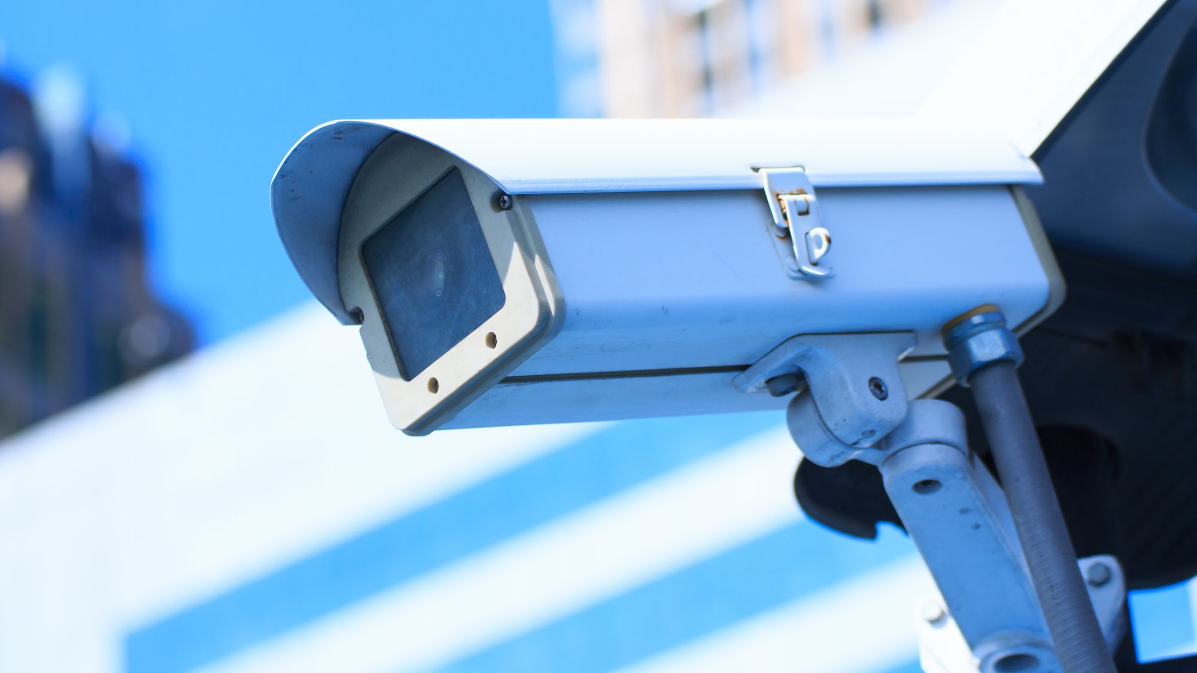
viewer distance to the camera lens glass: 40 in.
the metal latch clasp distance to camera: 39 in.
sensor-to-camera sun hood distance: 39 in.
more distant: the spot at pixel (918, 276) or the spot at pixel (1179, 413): The spot at pixel (1179, 413).
